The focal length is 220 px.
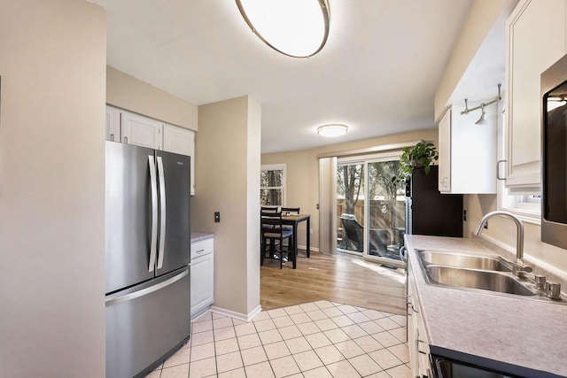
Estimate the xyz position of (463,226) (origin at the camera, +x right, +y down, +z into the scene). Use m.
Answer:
(1.91, 0.39, 2.38)

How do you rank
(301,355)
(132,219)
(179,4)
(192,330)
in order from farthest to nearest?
1. (192,330)
2. (301,355)
3. (132,219)
4. (179,4)

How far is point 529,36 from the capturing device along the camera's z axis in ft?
2.56

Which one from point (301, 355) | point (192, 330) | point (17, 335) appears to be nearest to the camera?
point (17, 335)

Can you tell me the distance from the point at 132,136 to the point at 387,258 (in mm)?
4418

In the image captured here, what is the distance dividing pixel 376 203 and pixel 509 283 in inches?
130

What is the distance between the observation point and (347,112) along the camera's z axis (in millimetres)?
2906

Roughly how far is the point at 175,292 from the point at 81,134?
53.9 inches

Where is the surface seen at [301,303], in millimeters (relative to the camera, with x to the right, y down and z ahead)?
(224, 1412, 2777)

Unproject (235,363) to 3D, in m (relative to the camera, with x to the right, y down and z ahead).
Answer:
(-0.38, 1.38, 1.77)

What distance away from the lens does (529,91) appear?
0.76 m

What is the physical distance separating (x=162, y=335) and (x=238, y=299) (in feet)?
2.62

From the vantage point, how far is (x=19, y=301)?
99 cm

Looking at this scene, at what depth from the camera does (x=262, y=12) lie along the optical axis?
108cm

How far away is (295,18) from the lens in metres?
1.10

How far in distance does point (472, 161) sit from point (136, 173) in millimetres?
2513

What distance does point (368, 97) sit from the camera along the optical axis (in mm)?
2434

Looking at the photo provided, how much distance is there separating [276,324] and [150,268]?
1383mm

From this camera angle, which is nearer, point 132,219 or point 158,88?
point 132,219

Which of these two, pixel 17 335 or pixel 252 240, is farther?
pixel 252 240

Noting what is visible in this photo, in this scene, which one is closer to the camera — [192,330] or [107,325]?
[107,325]

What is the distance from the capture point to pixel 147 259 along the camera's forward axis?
1643 mm

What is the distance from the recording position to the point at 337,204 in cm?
496
